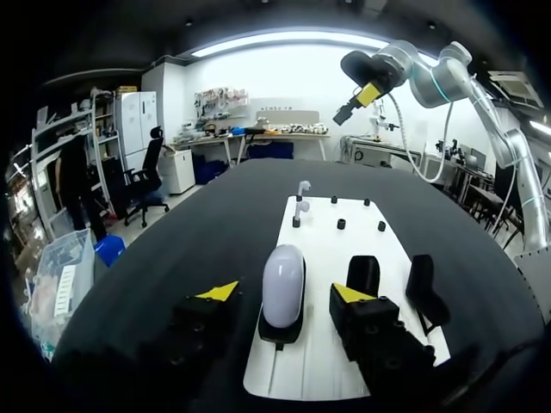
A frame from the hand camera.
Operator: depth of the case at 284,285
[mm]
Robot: Roughly 95 mm.
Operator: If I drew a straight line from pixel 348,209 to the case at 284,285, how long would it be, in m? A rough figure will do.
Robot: Roughly 0.22 m.
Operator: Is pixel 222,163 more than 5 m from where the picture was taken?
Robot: No.
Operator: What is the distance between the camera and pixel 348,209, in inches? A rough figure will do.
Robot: Roughly 11 in.
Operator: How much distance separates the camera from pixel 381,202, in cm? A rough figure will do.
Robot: Roughly 33 cm.
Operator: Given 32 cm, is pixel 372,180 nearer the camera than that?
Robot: No.
